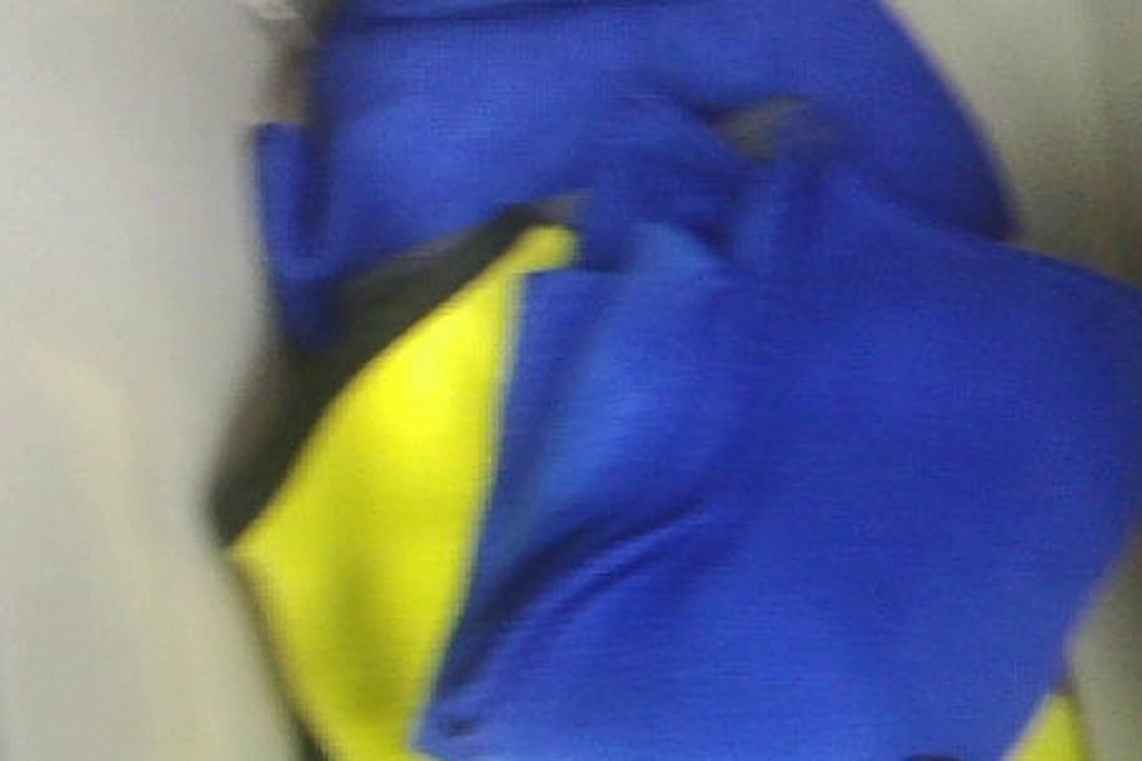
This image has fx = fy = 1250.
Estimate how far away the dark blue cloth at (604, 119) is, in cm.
31.6
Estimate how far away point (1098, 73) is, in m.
0.32
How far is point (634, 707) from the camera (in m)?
0.23
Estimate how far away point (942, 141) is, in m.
0.32
